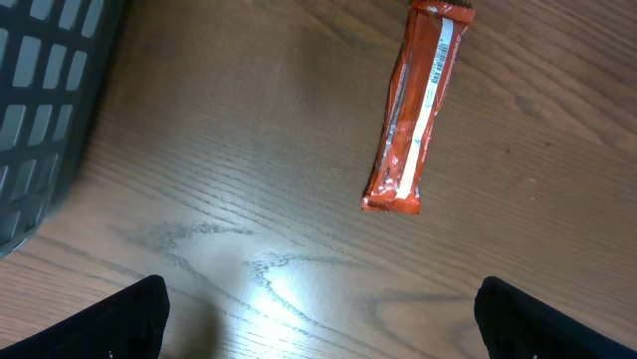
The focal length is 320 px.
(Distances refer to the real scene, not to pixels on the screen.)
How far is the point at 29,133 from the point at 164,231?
5.04 inches

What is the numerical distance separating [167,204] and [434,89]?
24.5cm

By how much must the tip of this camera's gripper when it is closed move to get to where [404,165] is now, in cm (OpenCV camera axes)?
(7.0, -4.6, 17.0)

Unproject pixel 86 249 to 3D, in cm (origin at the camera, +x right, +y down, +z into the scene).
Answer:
(-20.9, 6.2, 28.5)

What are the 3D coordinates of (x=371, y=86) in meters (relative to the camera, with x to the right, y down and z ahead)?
(0.043, -0.080, 0.275)

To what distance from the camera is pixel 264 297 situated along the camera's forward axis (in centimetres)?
30.5

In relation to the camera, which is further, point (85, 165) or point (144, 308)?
point (85, 165)

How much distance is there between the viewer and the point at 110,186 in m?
0.276

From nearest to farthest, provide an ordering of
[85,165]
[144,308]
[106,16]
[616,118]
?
[144,308]
[106,16]
[85,165]
[616,118]

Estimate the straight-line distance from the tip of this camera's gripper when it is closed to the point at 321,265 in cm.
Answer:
21.2

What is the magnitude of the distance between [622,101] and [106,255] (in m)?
0.488

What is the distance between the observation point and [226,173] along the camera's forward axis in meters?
0.281

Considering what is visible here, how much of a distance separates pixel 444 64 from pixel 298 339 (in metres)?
0.282

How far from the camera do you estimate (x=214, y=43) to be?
261 mm

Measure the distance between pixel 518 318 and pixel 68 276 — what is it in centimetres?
35.2

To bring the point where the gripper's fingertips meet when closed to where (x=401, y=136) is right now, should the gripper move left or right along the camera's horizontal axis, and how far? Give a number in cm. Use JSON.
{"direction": "right", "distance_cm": 6.6}

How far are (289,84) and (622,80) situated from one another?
298mm

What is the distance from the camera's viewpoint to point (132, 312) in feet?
0.267

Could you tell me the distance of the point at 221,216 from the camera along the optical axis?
0.944ft

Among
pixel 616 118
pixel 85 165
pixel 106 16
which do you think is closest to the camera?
pixel 106 16

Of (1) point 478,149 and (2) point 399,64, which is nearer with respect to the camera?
(2) point 399,64

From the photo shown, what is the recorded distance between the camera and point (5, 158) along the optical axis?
0.175 meters

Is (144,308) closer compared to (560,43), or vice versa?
(144,308)

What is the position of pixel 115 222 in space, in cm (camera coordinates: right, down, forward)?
(-18.1, 3.7, 28.3)

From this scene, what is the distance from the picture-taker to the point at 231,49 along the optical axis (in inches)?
10.33

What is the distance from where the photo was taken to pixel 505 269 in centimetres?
31.6

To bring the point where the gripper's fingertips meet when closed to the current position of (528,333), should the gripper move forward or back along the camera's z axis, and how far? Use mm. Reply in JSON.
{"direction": "back", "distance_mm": 23}
